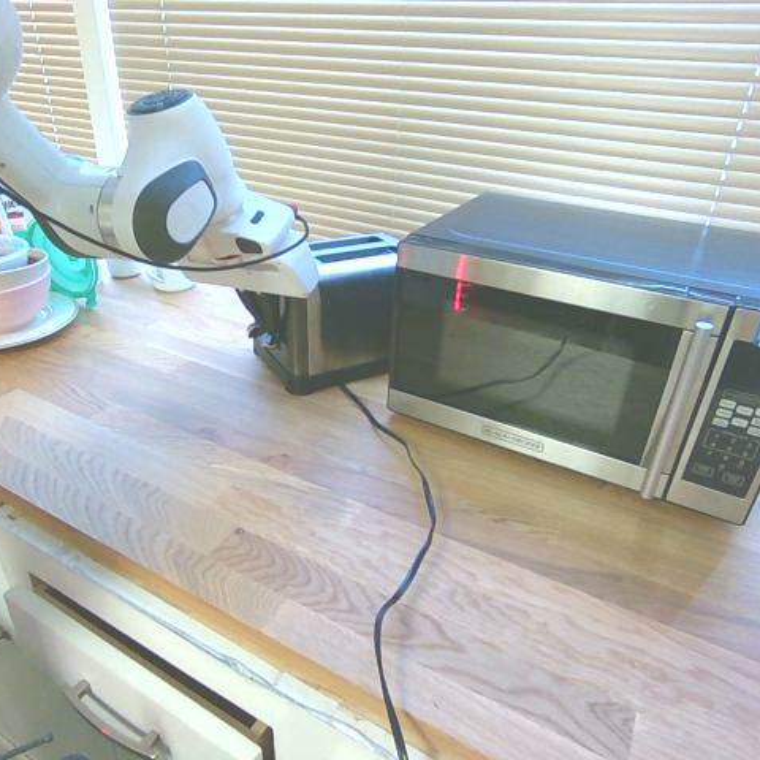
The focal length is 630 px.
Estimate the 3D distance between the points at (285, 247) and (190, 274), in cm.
17.3
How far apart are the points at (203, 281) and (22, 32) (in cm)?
38.9
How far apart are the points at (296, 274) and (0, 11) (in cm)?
36.6
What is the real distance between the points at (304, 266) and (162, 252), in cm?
17.8
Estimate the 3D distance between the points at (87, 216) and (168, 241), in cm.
8.5
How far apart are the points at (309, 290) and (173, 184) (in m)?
0.206
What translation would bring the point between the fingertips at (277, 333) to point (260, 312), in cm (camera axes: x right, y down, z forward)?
-1.9, -2.4, -4.3
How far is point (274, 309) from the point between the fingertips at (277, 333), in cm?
5.3
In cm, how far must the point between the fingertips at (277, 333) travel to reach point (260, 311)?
5.6
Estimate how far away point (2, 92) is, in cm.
45.4
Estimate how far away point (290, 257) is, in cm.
70.1
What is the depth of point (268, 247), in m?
0.678
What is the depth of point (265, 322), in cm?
84.2
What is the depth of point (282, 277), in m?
0.732
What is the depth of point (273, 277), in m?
0.741
